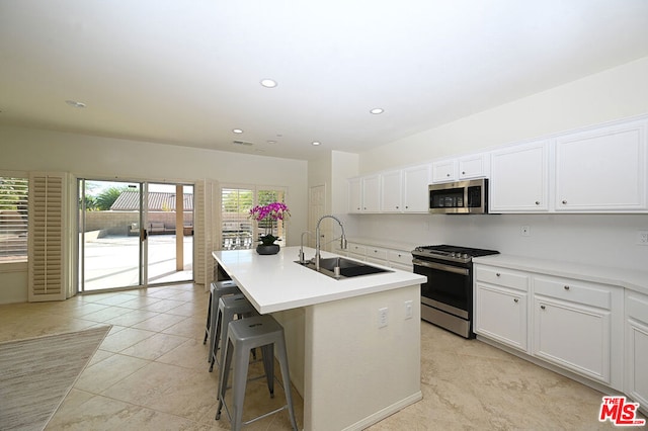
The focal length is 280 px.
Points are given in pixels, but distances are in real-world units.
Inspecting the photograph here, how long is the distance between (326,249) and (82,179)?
437 centimetres

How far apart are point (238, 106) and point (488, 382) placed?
11.9 feet

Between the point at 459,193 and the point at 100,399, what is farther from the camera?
the point at 459,193

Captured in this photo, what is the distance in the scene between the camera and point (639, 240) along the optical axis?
2262mm

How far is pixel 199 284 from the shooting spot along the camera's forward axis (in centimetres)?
525

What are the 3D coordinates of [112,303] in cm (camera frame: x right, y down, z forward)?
(-319, 132, 418)

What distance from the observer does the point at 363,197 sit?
505 centimetres

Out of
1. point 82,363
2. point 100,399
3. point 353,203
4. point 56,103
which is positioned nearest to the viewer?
point 100,399

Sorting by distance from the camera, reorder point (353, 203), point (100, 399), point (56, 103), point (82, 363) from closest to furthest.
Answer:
point (100, 399), point (82, 363), point (56, 103), point (353, 203)

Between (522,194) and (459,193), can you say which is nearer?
(522,194)

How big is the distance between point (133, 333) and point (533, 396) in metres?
3.86

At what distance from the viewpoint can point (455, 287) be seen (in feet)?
9.93

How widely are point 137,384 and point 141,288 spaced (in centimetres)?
328

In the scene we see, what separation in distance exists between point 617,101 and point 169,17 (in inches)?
139

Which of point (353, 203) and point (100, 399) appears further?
point (353, 203)

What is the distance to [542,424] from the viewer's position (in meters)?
1.78

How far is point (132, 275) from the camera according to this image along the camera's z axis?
508 centimetres

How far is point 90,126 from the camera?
159 inches

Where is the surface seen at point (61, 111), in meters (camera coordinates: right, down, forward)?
(-3.25, -1.28, 3.43)

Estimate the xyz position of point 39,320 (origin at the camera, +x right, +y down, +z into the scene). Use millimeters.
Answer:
(-3576, 1320, 3486)

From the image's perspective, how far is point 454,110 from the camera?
130 inches

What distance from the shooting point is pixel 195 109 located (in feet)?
10.8

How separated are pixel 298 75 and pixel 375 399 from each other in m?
2.61
